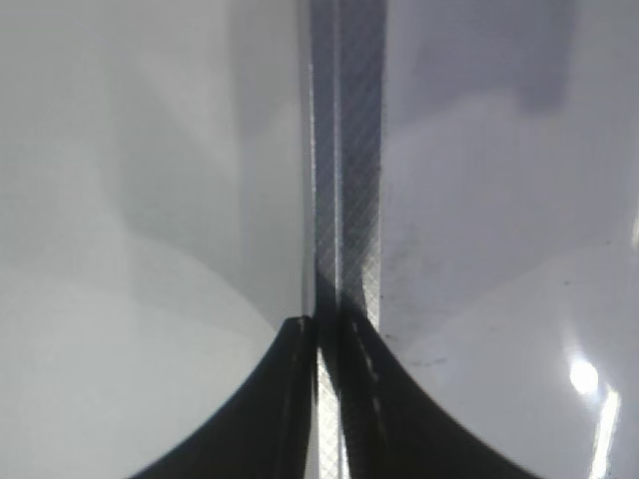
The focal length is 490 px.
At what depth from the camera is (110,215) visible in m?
0.118

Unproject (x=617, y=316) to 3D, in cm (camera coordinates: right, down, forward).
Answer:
(8.0, 2.5, 13.4)

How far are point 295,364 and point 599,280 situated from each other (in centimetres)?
8.7

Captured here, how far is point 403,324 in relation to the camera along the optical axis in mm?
125

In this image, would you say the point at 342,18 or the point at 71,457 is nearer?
the point at 342,18

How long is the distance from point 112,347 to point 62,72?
0.068 metres

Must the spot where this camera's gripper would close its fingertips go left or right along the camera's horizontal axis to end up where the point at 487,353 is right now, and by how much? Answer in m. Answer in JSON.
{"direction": "right", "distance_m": 0.042}

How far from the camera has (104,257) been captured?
0.121 meters

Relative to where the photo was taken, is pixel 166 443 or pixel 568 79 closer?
pixel 568 79

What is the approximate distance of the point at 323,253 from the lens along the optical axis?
116 mm

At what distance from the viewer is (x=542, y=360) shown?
13.4cm

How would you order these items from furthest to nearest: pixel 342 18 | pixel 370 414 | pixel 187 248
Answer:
pixel 187 248
pixel 342 18
pixel 370 414

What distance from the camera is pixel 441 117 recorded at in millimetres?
110

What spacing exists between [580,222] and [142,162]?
4.23 inches

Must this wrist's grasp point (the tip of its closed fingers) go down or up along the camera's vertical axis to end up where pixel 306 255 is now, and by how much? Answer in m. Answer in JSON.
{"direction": "up", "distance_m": 0.027}

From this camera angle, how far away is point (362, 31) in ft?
0.340

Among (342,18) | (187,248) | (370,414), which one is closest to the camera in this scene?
(370,414)

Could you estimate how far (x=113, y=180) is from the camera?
0.381 ft

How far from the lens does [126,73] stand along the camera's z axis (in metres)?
0.110

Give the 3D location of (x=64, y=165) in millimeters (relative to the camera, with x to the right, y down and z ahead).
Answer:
(-58, -13, 113)

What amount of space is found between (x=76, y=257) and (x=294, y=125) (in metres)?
0.062

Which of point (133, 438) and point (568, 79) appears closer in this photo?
point (568, 79)

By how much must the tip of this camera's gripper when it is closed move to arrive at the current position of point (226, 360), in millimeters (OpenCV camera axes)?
(-28, 2, 15)

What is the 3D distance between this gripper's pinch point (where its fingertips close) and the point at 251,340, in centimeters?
2.6

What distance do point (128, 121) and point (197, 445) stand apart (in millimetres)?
75

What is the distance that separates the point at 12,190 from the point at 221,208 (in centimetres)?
4.7

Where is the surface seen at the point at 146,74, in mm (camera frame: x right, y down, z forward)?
(-39, -33, 110)
